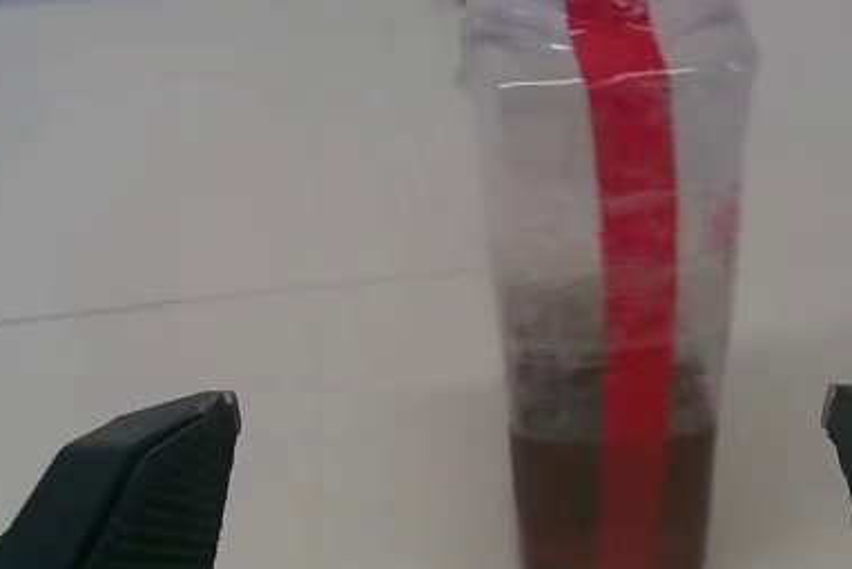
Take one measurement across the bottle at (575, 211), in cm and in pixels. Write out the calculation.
Actual size ≈ 4.3 cm
Endpoints: (487, 211), (739, 211)
Size in pixels = 739 − 487 = 252 px
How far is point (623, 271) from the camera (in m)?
0.152
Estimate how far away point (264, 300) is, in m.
0.317
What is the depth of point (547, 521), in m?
0.192
